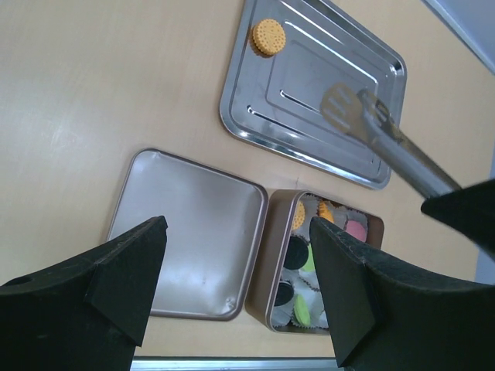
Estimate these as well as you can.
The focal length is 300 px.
Should a rope on the pink cookie be pulled rightwards to centre it in the frame?
no
To back off from the pink cookie, should the gripper head left or right in the camera's view?
left
